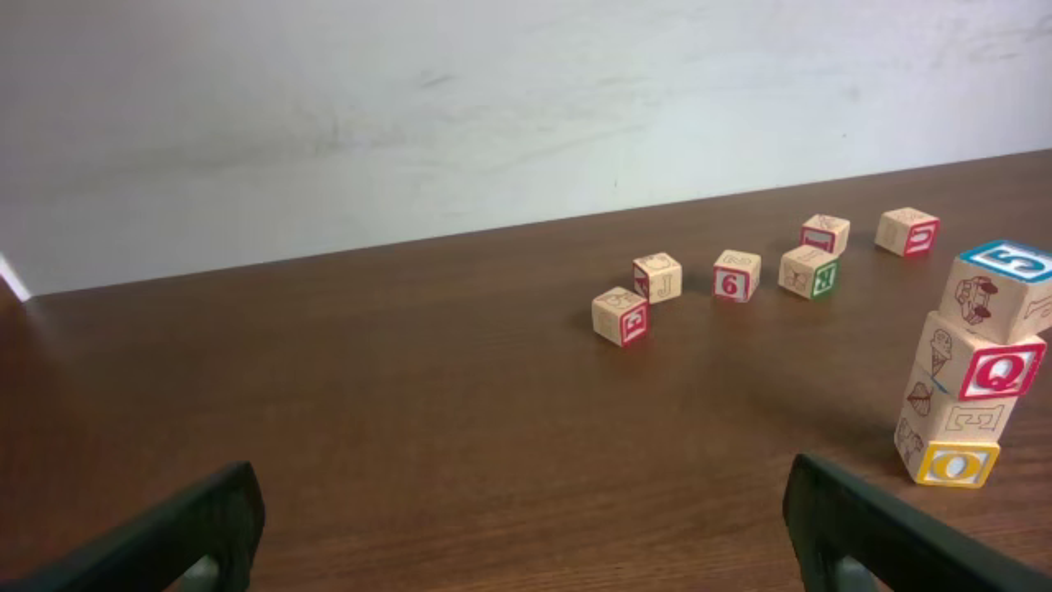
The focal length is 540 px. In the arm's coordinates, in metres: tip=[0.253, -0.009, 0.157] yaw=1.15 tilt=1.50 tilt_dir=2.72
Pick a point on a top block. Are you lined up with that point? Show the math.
Top block: pixel (1000, 288)
Spot straight below the gripper: below the picture
Error right in the picture ≈ 0.192 m
Error up in the picture ≈ 0.125 m
Picture right, in the arm's axes = (cos(yaw), sin(yaw)) = (cos(1.15), sin(1.15)) = (0.408, 0.913)
Picture up, in the arm's axes = (-sin(yaw), cos(yaw)) = (-0.913, 0.408)
Move = error right × picture right + error up × picture up = 0.192 × (0.408, 0.913) + 0.125 × (-0.913, 0.408) = (-0.036, 0.226) m
Goal = tip + move = (0.253, -0.009) + (-0.036, 0.226) = (0.217, 0.217) m
Distance to move = √((-0.036)² + 0.226²) = 0.229 m
Lined up (within 0.02 m)? 0.229 ≥ 0.02, so no
